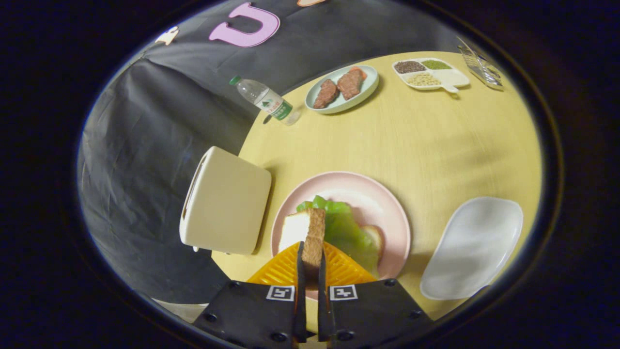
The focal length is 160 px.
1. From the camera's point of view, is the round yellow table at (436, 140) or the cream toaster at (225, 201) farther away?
The cream toaster
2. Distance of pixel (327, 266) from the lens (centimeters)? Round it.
~10 centimeters
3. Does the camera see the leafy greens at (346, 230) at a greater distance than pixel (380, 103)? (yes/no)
No
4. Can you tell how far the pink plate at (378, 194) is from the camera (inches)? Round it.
~8 inches
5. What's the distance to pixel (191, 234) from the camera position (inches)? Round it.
~8 inches
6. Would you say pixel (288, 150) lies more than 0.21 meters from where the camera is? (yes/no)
Yes
